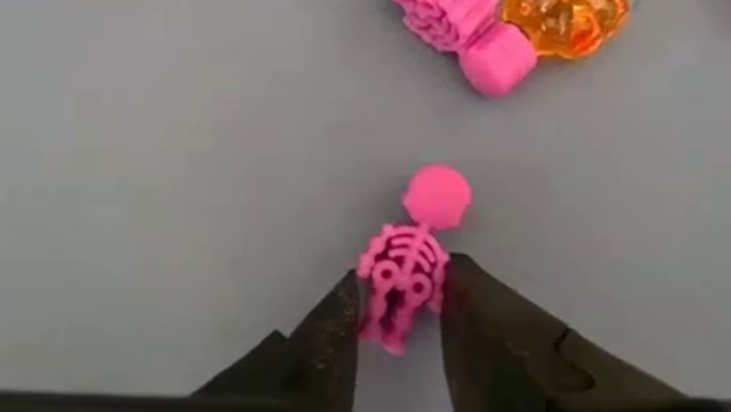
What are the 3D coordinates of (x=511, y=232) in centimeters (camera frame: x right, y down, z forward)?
(2.9, 0.5, 11.3)

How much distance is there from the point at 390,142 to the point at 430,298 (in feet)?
0.104

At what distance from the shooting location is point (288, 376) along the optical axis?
6.2 cm

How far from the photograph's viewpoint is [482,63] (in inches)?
4.12

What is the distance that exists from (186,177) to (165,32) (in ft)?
0.100

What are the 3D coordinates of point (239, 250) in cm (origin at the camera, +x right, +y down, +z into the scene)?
(-2.5, 0.9, 11.1)

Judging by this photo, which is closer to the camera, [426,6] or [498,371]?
[498,371]

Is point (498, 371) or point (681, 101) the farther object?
point (681, 101)

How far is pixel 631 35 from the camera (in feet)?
0.379

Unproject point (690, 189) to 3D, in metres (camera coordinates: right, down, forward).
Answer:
(0.064, -0.003, 0.115)

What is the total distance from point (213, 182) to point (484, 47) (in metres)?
0.058

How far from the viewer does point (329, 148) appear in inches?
4.43

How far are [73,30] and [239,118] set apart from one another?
0.040 metres

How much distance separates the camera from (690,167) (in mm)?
115

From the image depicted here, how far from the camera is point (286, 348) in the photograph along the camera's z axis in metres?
0.069

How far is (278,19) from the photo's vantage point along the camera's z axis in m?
0.113

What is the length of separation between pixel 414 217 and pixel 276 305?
1.29 inches

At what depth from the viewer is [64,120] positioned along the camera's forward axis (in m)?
0.111

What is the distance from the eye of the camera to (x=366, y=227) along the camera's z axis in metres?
0.112

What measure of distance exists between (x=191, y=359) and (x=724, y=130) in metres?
0.116
